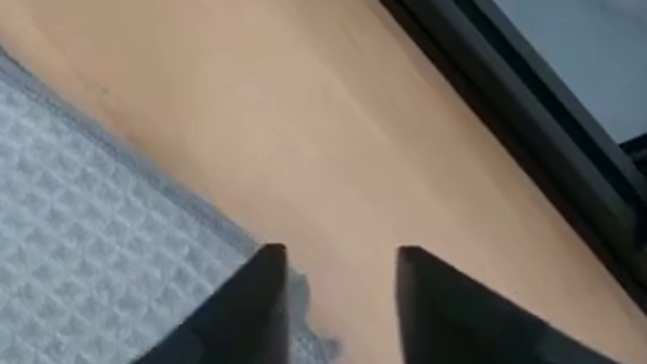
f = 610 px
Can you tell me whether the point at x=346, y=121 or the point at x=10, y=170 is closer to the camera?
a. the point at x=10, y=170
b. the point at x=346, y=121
a
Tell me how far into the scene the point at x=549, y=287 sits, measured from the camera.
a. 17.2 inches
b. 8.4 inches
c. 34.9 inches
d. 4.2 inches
b
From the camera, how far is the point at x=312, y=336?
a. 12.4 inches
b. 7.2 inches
b
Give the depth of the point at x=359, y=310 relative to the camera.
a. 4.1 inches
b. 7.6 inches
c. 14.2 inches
b
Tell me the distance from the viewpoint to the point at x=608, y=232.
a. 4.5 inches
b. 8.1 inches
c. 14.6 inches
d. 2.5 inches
b
